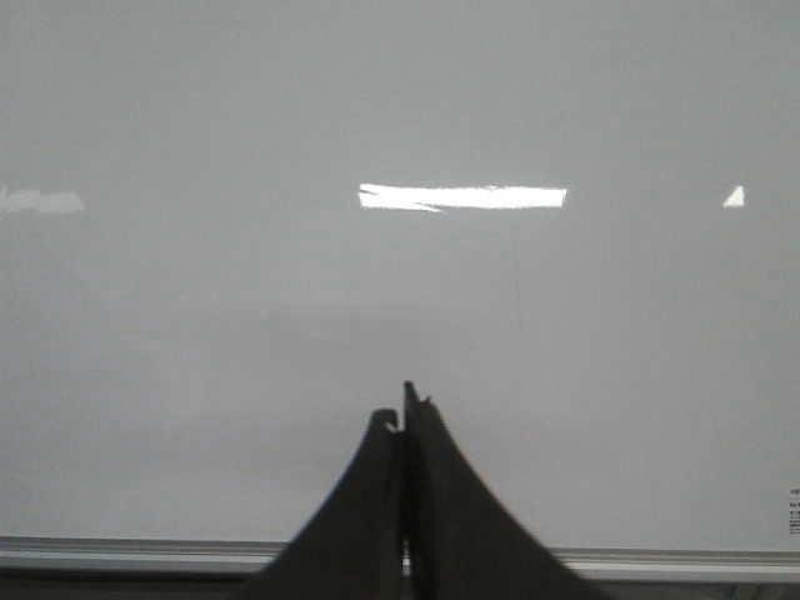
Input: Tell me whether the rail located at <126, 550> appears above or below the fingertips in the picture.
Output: The rail located at <126, 550> appears below the fingertips in the picture.
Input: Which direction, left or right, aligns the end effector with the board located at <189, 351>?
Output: Should be left.
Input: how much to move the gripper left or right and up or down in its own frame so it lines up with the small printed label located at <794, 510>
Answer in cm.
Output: Shift 23.1 centimetres right and 18.2 centimetres down.
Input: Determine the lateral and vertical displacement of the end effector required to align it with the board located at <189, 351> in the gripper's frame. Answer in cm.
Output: Go 12.7 centimetres left and 9.4 centimetres down.
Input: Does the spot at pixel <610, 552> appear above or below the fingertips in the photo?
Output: The spot at pixel <610, 552> appears below the fingertips in the photo.
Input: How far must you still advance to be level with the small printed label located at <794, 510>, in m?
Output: That'd be 0.200 metres.
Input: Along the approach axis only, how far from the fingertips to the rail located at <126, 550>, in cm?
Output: Estimated 19.5 centimetres.
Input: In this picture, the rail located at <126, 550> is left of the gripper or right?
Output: It's left for the rail located at <126, 550>.
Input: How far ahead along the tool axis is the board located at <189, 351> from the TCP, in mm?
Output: 229 millimetres.
